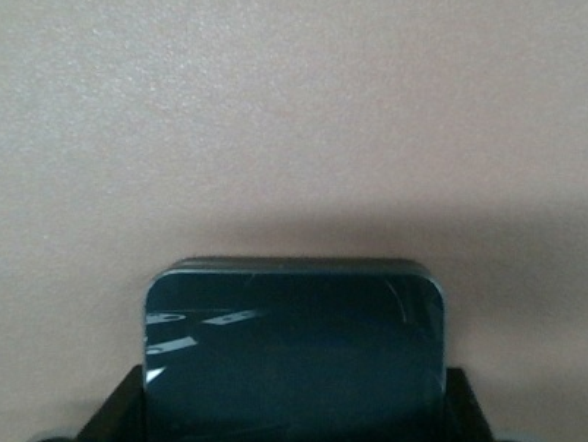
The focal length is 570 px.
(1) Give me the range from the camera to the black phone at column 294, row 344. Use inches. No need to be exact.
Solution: 5 inches.
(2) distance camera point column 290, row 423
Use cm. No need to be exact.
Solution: 14 centimeters.
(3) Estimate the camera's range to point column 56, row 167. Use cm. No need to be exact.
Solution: 15 centimeters.
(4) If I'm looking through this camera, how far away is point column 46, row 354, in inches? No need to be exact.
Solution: 6 inches.
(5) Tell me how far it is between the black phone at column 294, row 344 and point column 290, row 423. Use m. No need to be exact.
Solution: 0.02 meters.
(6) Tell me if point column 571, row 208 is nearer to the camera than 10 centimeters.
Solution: No.
